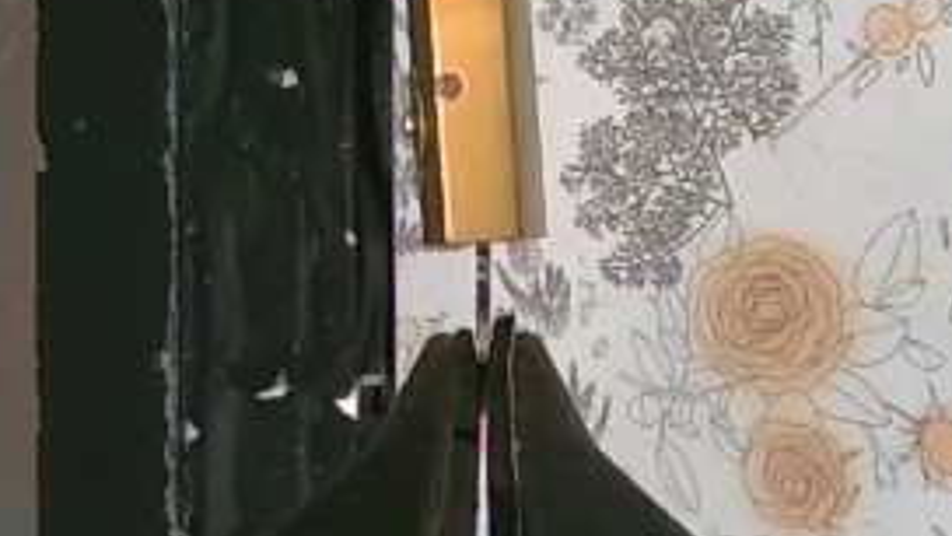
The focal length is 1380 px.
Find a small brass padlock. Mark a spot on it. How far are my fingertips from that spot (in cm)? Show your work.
Where the fingertips would meet: at (488, 364), depth ~ 14.9 cm
Small brass padlock: at (474, 92), depth ~ 12.7 cm
Forward = object depth - fingertip depth = 12.7 - 14.9 = -2.2 cm
Right of the fingertips ~ -0.1 cm
Down from the fingertips ~ -2.8 cm
Straight-line distance = sqrt(forward**2 + right**2 + down**2) = sqrt((-2.2)**2 + (-0.1)**2 + (-2.8)**2) = 3.6 cm
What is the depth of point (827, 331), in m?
0.347
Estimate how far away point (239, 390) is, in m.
0.419
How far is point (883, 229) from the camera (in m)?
0.343
